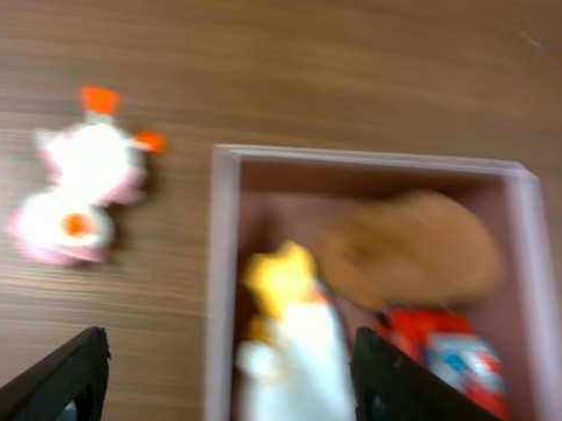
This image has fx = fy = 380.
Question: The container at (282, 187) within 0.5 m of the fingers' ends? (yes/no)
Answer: Yes.

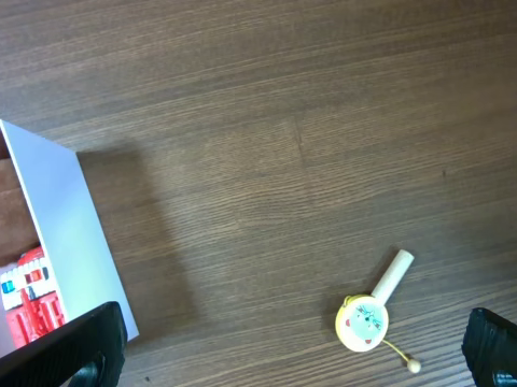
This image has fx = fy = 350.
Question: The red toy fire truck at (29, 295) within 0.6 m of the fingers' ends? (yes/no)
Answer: Yes.

